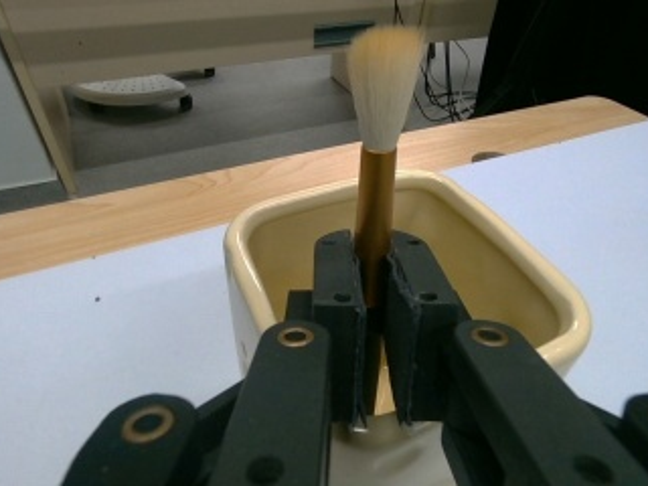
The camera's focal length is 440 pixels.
Which one's nearer, the point at 248,282 or the point at 171,339? the point at 248,282
Guess how far the brush is from the lens. 9.4 cm
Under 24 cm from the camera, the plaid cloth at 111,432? not found
Measure the straight-line distance from the point at 179,150 to the cup at 501,274. 149.2 cm
